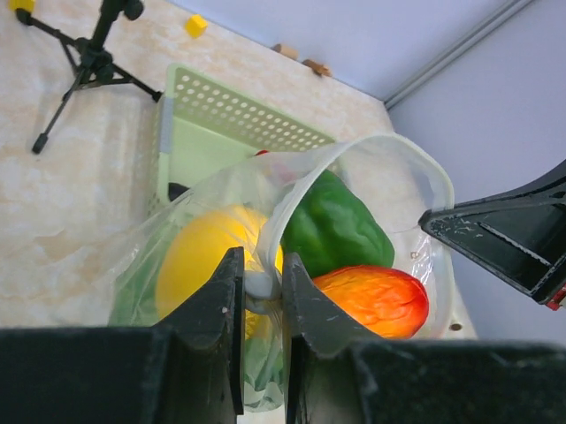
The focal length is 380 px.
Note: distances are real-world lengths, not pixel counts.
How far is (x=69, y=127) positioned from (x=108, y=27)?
4.74 inches

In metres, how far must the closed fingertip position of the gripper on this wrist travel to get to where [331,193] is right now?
0.10

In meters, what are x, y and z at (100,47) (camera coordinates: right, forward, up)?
(-0.200, 0.404, 0.180)

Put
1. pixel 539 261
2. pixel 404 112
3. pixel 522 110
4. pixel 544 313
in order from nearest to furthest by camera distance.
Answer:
pixel 539 261 < pixel 544 313 < pixel 522 110 < pixel 404 112

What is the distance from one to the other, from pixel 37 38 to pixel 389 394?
1.861ft

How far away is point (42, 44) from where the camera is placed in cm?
45.0

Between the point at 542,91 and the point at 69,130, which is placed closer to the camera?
the point at 69,130

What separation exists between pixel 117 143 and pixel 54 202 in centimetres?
11.3

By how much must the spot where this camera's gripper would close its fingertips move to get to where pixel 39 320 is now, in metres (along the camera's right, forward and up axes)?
(-0.208, 0.176, -0.077)

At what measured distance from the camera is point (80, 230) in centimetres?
38.2

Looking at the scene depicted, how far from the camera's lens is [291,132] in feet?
1.95

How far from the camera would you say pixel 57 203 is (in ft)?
1.24

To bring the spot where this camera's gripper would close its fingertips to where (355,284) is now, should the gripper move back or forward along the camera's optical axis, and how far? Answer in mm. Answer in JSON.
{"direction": "forward", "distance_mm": 63}

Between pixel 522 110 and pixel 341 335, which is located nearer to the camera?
pixel 341 335

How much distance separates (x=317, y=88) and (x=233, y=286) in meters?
0.81

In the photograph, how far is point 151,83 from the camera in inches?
21.16

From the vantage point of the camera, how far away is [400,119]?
1.06 m

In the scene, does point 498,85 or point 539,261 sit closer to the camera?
point 539,261

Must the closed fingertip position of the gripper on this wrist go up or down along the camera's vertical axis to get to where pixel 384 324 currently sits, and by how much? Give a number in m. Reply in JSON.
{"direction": "down", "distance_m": 0.042}

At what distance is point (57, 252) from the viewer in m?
0.36

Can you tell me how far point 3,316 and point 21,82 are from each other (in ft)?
0.86

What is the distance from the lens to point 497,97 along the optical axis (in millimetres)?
875

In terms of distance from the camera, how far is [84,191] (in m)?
0.40

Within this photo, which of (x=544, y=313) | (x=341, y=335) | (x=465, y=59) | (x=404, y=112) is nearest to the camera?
(x=341, y=335)

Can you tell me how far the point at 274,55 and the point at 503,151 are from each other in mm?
538

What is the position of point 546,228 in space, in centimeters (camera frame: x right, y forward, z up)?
(17.1, 25.4, -1.1)

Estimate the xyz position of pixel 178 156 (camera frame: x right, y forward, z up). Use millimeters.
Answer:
(-141, 505, 74)
